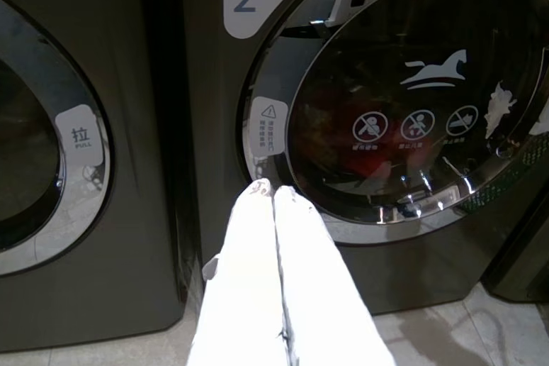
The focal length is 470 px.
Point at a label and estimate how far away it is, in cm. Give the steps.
Location: (76, 120)
Opposite edges: (62, 144), (98, 132)
Size in the image = √((98 − 62)² + (144 − 132)²) = 38 px
Actual size ≈ 5.5 cm
Distance from the camera = focal length × actual size ÷ size in the image = 470 × 5.5 ÷ 38 = 68.0 cm
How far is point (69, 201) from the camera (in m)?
0.745
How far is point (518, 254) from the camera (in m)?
1.032
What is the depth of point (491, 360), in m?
1.048
